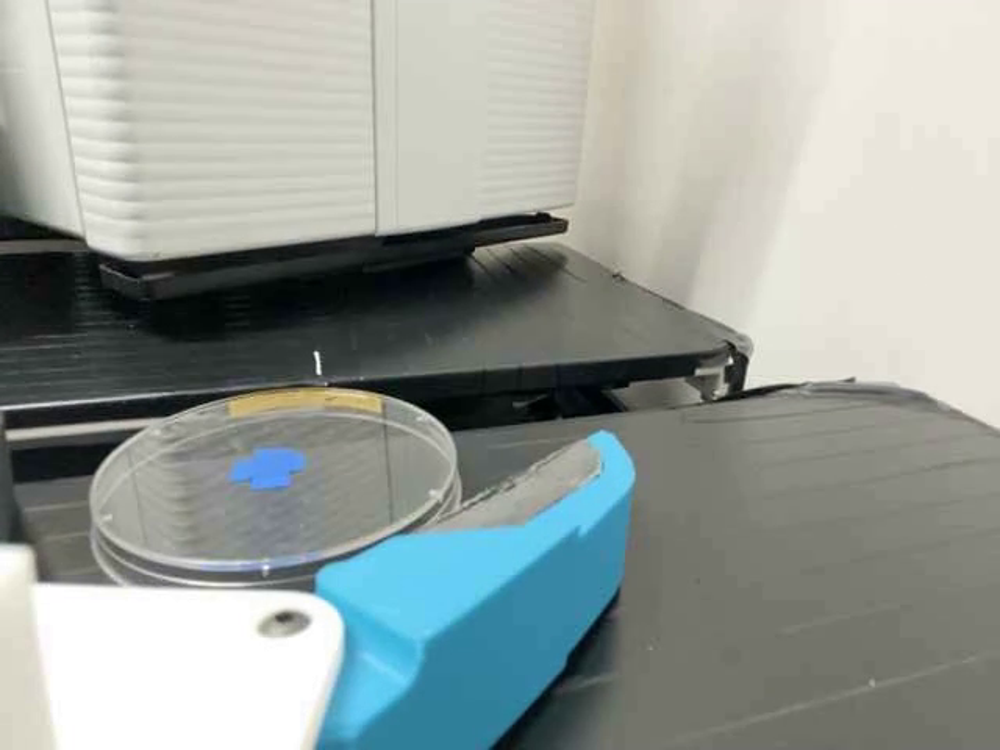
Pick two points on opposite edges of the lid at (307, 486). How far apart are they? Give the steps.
Actual span ≈ 9.0 cm
Endpoints: (90, 496), (459, 480)
Apparent span = √((459 − 90)² + (496 − 480)²) = 369 px
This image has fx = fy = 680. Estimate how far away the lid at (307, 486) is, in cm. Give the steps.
Distance from the camera = focal length × actual span ÷ apparent span = 680 × 9.0 ÷ 369 = 16.6 cm
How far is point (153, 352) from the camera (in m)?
0.298
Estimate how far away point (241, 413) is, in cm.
21.1
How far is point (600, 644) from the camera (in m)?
0.140
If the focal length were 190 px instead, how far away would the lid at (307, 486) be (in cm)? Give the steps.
Distance from the camera = focal length × actual span ÷ apparent span = 190 × 9.0 ÷ 369 = 4.6 cm
